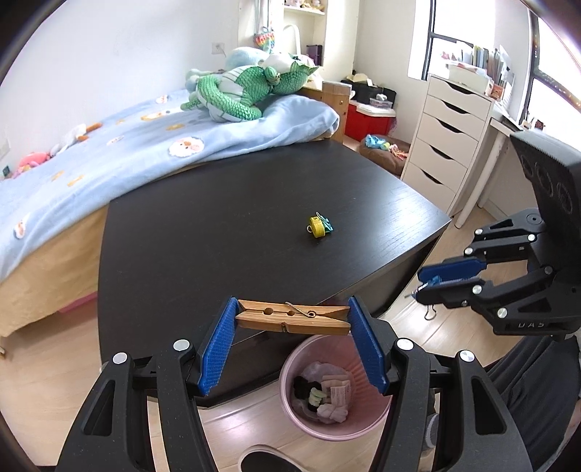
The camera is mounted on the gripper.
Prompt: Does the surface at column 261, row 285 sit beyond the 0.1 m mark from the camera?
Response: Yep.

